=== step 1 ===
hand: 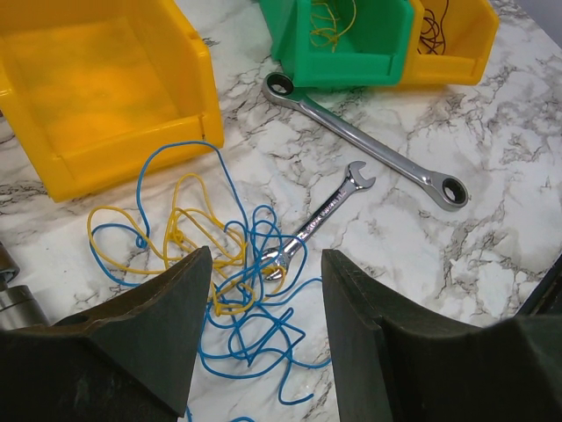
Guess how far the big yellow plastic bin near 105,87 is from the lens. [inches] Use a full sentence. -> The camera's distance to the big yellow plastic bin near 105,87 comes out to 10.9 inches.
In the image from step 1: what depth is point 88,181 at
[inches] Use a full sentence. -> The distance from the camera to point 88,181 is 8.5 inches.
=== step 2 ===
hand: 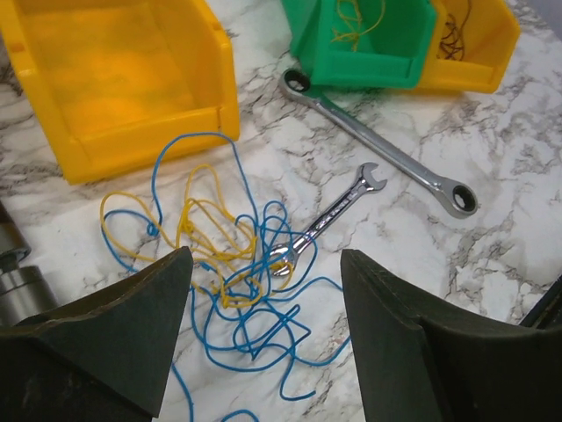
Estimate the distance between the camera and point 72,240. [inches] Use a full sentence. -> The depth of point 72,240 is 8.8 inches.
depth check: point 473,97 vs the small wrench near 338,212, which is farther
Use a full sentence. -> Comparing point 473,97 with the small wrench near 338,212, the object at greater depth is point 473,97.
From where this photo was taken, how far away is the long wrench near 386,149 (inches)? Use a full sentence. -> Along the camera's viewing axis, the long wrench near 386,149 is 13.2 inches out.
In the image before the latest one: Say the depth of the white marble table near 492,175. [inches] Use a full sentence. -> The picture puts the white marble table near 492,175 at a depth of 15.1 inches.
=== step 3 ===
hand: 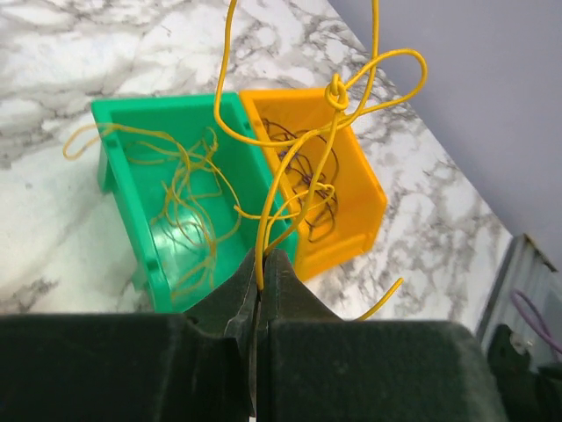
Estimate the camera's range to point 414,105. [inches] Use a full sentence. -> Along the camera's viewing axis, point 414,105 is 23.3 inches out.
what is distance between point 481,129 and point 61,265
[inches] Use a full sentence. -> Measured in 3D, the distance from point 481,129 to point 61,265 is 23.7 inches.
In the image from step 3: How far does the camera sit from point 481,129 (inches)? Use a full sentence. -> The range from the camera to point 481,129 is 21.8 inches.
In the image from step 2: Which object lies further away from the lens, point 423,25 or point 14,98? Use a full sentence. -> From the camera's viewpoint, the farther of point 423,25 and point 14,98 is point 423,25.
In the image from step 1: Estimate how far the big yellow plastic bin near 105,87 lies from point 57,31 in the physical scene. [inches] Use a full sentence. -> distance from point 57,31 to the big yellow plastic bin near 105,87 is roughly 2.7 inches
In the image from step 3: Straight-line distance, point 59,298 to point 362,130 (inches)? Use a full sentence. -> Point 362,130 lies at a distance from point 59,298 of about 16.4 inches.
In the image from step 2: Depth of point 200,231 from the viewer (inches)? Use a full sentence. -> Relative to the camera, point 200,231 sits at a depth of 9.8 inches.
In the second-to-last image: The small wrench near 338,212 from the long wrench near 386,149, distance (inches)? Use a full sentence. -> As the crow flies, the small wrench near 338,212 to the long wrench near 386,149 is 3.6 inches.
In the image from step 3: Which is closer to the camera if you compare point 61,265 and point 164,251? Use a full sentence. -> Of point 61,265 and point 164,251, the camera is closer to point 61,265.
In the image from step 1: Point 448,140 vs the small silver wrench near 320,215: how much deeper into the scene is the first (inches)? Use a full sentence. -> Compared with the small silver wrench near 320,215, point 448,140 is farther from the lens by 3.7 inches.
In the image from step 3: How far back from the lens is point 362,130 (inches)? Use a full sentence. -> The range from the camera to point 362,130 is 19.6 inches.
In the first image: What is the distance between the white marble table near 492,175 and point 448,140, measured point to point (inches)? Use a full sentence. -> The real-world distance between the white marble table near 492,175 and point 448,140 is approximately 2.5 inches.
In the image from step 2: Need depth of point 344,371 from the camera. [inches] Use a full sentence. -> From the lens, point 344,371 is about 9.8 inches away.
